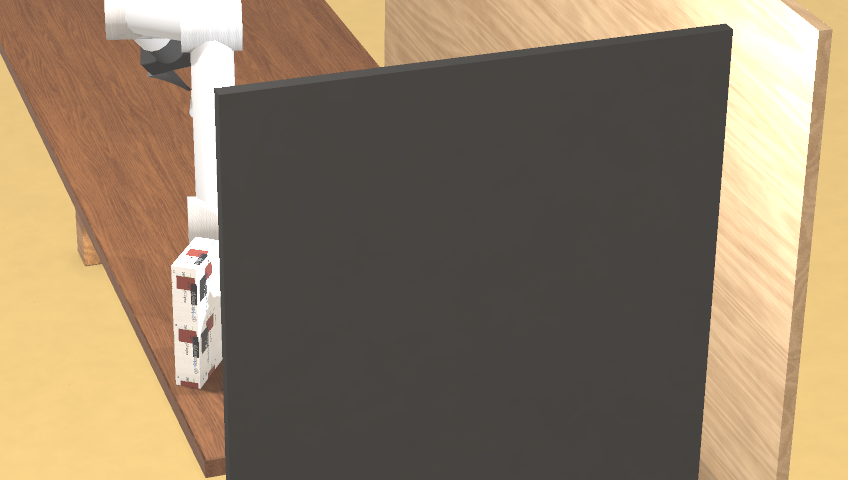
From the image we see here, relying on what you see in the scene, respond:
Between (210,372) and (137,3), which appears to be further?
(137,3)

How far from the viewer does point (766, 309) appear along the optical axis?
3.442 meters

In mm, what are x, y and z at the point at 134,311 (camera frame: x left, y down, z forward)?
(422, 104, 3509)

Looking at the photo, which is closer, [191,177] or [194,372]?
[194,372]

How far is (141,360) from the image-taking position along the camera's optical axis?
4.999 meters

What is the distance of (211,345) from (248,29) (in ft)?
4.086

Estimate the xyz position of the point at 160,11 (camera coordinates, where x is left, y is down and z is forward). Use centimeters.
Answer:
(38.4, -33.3, 350.2)

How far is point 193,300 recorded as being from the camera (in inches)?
128.14

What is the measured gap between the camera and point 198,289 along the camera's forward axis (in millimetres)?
3251

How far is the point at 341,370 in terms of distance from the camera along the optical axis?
2960mm

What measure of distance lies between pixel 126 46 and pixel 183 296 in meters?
1.222

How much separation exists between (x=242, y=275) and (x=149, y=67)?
3.200ft

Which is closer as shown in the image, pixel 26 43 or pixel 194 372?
pixel 194 372

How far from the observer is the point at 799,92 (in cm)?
324.7

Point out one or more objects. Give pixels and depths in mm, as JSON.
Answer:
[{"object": "box", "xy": [197, 312], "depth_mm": 3261}]

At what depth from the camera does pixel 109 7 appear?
3587mm

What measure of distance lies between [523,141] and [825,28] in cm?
51.9

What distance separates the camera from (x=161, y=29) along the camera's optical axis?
3.507 m
